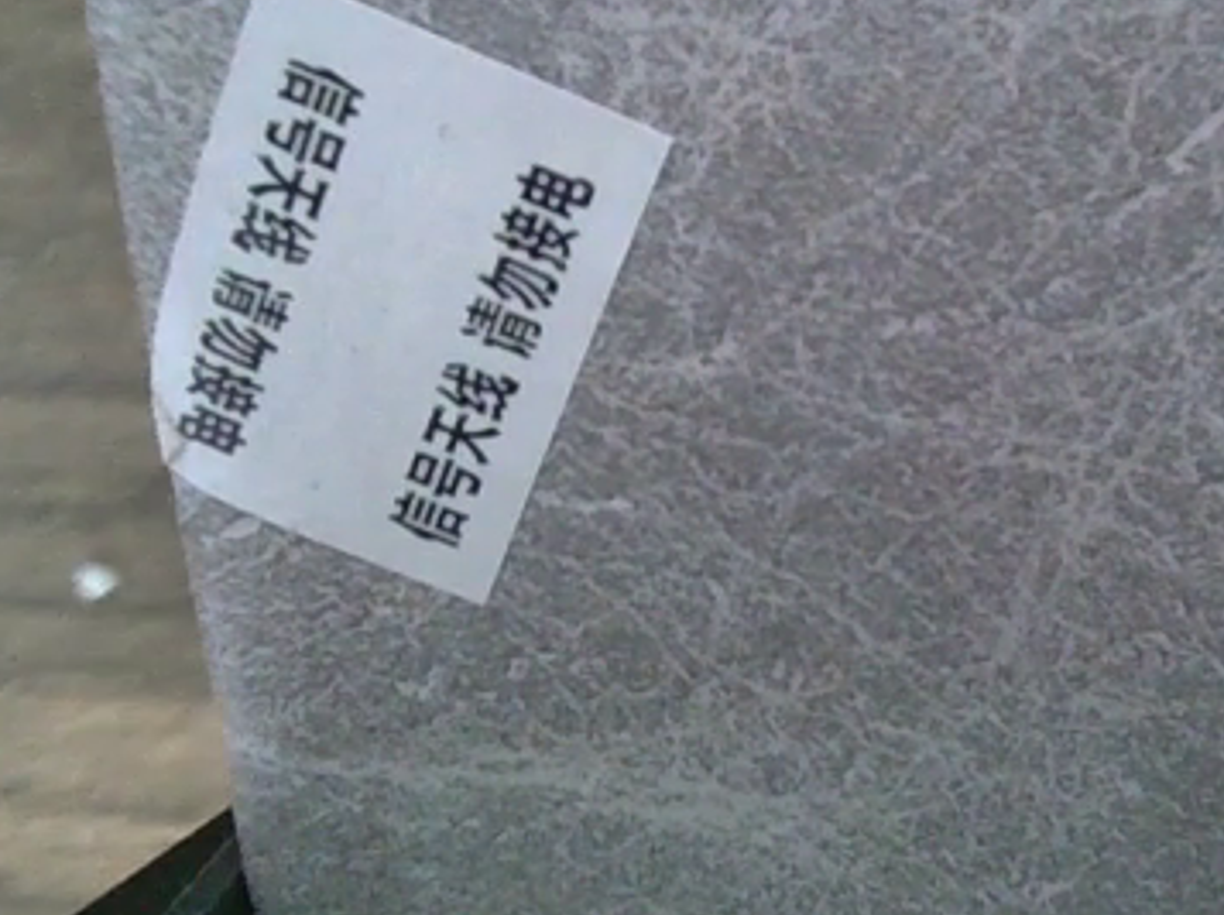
Question: width of the white label at 406,286?
Answer: 2 centimeters

